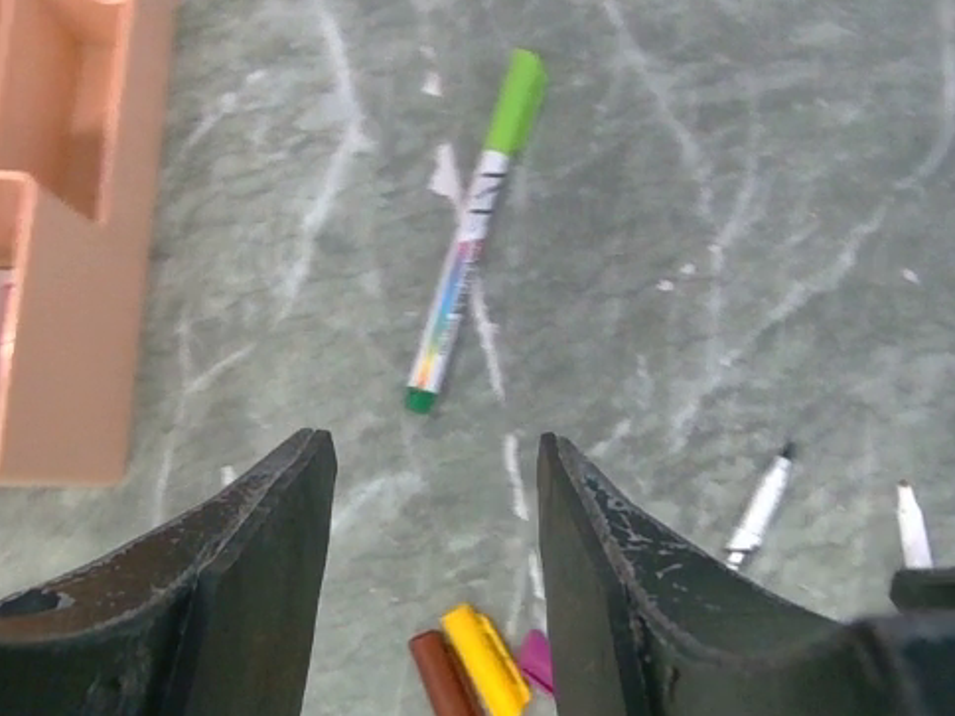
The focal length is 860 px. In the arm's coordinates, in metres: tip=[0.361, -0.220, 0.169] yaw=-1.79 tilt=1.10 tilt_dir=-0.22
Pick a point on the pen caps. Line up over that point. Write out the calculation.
Pen caps: at (486, 659)
Spot straight below the gripper: (448, 494)
Gap right in the image: about 0.014 m
Gap up in the image: about -0.055 m
Image right, in the arm's axes = (cos(yaw), sin(yaw)) = (cos(-1.79), sin(-1.79)) = (-0.217, -0.976)
Image up, in the arm's axes = (-sin(yaw), cos(yaw)) = (0.976, -0.217)
Move = gap right * image right + gap up * image up = 0.014 * (-0.217, -0.976) + (-0.055) * (0.976, -0.217) = (-0.057, -0.002) m
New position = tip + move = (0.361, -0.220) + (-0.057, -0.002) = (0.304, -0.222) m
Length of the move = sqrt((-0.057)^2 + (-0.002)^2) = 0.057 m
Lined up before moving (within 0.02 m)? 0.057 >= 0.02, so no
